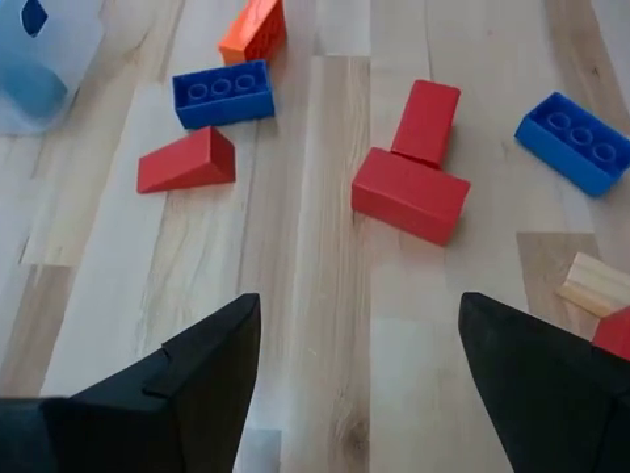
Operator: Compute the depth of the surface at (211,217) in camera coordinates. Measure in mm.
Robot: 267 mm.
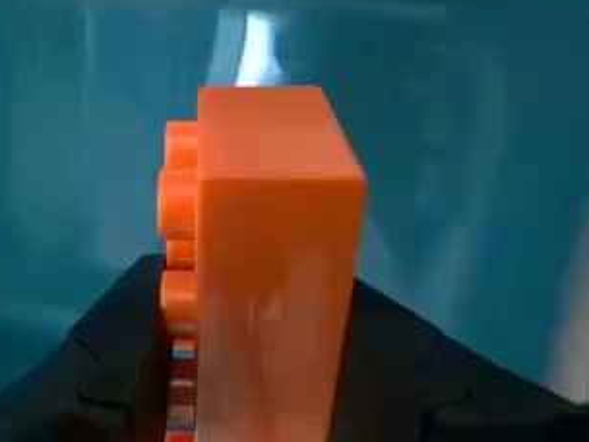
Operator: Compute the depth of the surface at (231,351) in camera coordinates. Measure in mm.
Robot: 78 mm.
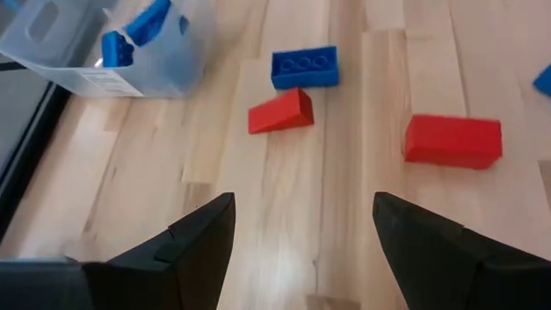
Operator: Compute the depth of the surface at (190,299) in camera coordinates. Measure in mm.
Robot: 66 mm.
